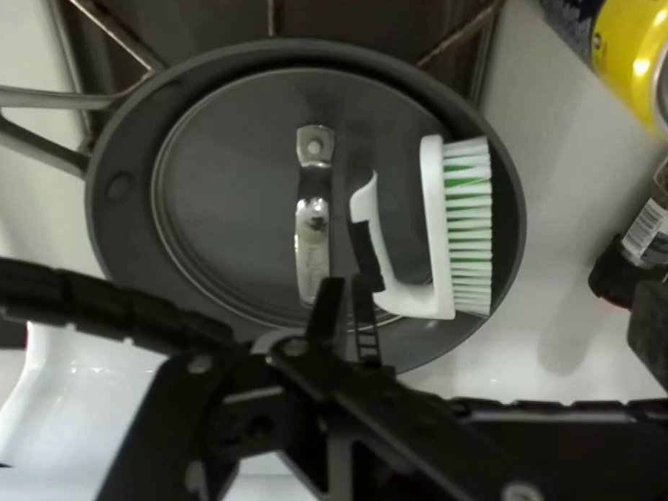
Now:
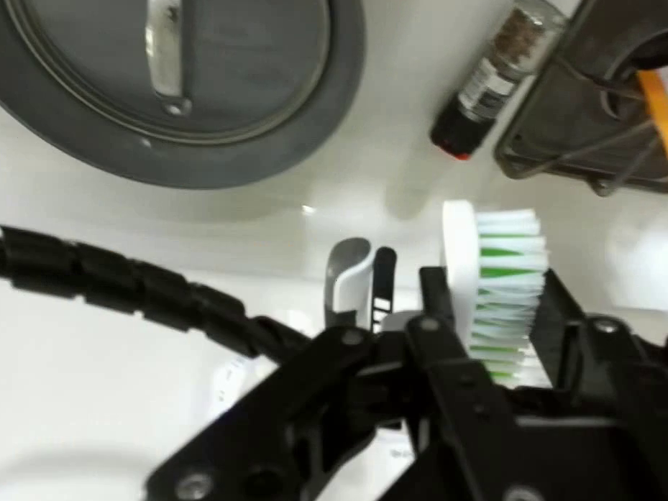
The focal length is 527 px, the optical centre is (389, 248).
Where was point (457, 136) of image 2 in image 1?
[625, 287]
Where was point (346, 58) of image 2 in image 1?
[503, 237]
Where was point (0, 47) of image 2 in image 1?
[152, 273]
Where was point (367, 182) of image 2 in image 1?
[515, 339]
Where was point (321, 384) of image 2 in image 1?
on the gripper
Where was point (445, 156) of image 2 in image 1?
[605, 301]
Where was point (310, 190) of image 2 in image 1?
[455, 357]
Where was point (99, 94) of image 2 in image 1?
[242, 297]
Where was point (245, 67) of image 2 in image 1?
[389, 257]
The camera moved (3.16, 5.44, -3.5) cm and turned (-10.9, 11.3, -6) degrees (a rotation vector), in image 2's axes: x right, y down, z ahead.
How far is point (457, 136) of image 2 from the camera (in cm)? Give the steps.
Same point in image 1: (625, 287)
Lens distortion: small
Without the rotation = (625, 287) rotated by (10.9, -11.3, 6) degrees = (509, 205)
Shift in y = 205 - 136 = 69 px
Pixels from centre = 205 - 248 = -43 px
Depth = (focal length * move down - pixels from centre * move ahead) / shift = (527 * 5.44 - (-43) * (-3.5)) / 69 = (2866.88 - 150.5) / 69 = 2716.38 / 69 = 39.4 cm
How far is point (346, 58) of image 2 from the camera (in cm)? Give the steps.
Same point in image 1: (503, 237)
Lens distortion: small
Without the rotation = (503, 237) rotated by (10.9, -11.3, 6) degrees = (404, 143)
Shift in y = 143 - 58 = 85 px
Pixels from centre = 143 - 248 = -105 px
Depth = (focal length * move down - pixels from centre * move ahead) / shift = (527 * 5.44 - (-105) * (-3.5)) / 85 = (2866.88 - 367.5) / 85 = 2499.38 / 85 = 29.4 cm
